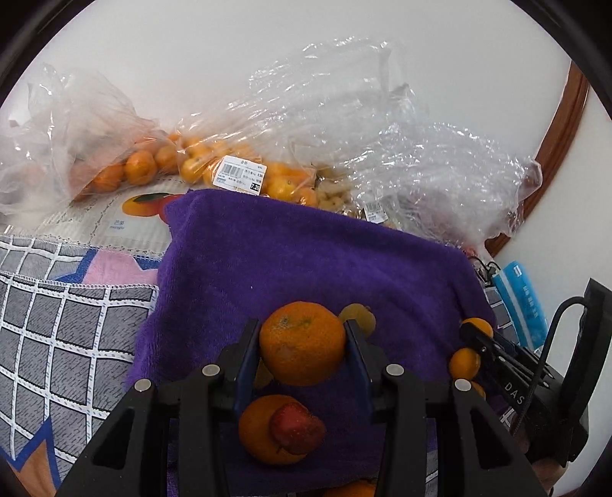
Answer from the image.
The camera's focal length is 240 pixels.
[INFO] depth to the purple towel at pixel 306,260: 20.7 cm
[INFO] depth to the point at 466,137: 17.8 cm
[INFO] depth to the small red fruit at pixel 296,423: 7.7 cm
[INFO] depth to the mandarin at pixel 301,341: 9.4 cm
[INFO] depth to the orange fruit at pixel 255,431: 8.7 cm
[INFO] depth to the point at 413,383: 6.7 cm
